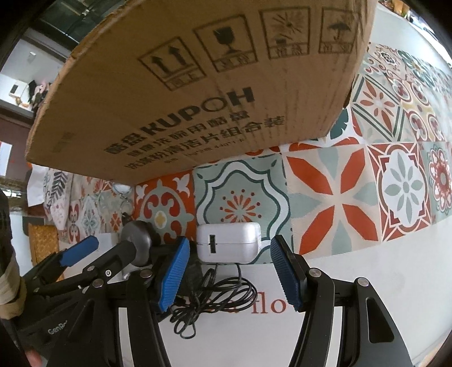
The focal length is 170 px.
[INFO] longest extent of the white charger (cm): 4.6
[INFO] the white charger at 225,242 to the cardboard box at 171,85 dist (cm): 9.9
